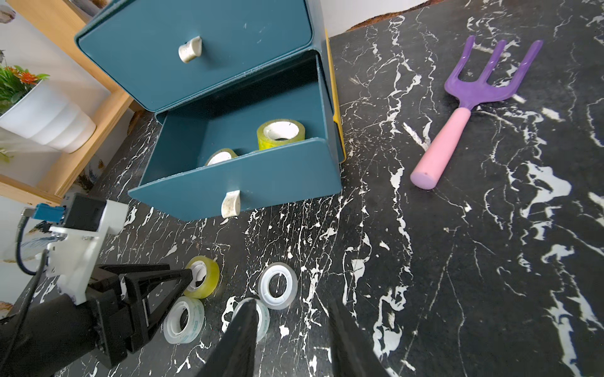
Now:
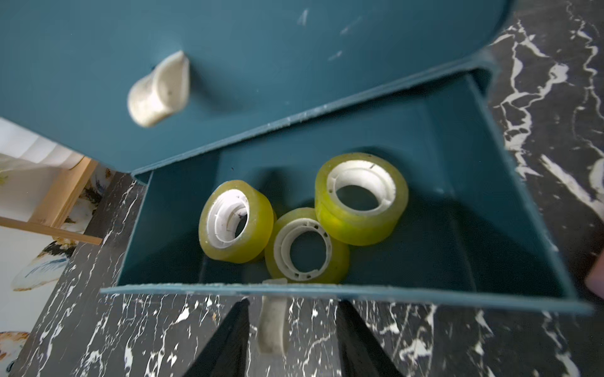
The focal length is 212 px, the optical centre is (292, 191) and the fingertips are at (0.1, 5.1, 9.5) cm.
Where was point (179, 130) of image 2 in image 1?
[191, 77]
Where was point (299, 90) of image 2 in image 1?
[248, 56]
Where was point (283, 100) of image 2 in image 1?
[241, 61]
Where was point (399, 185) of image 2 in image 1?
[301, 129]
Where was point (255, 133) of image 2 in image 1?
[229, 82]
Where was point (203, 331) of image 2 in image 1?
[189, 257]
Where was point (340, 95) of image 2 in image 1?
[265, 61]
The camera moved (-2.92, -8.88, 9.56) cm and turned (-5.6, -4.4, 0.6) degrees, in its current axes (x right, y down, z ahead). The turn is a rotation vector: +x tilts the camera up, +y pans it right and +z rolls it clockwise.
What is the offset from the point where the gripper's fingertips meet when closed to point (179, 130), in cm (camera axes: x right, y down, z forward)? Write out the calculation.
Match in image 1: (191, 77)
Lens distortion: small, but non-square pixels can throw off triangulation
Estimated depth ≈ 10.3 cm
Right of the camera ≈ -5.5 cm
Down from the camera ≈ -2.8 cm
Offset = (right, down, depth) − fingertips = (-5.5, -2.8, 10.3) − (0.1, 5.1, 9.5) = (-5.6, -7.9, 0.8) cm
Between the fingers? no
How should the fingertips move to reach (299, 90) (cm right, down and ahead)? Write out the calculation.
Match in image 1: (248, 56)
Lens distortion: small, but non-square pixels can throw off triangulation
Estimated depth ≈ 8.1 cm
Right of the camera ≈ 0.3 cm
Down from the camera ≈ -3.6 cm
Offset = (right, down, depth) − fingertips = (0.3, -3.6, 8.1) − (0.1, 5.1, 9.5) = (0.2, -8.7, -1.4) cm
Between the fingers? no
